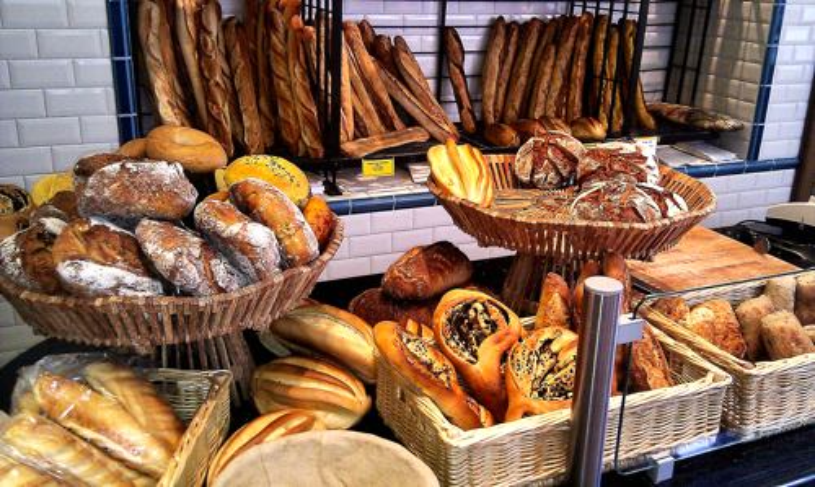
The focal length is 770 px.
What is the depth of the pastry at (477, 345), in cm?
114.8
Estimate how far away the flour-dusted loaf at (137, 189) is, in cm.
110.7
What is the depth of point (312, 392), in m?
1.19
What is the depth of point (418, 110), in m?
2.90
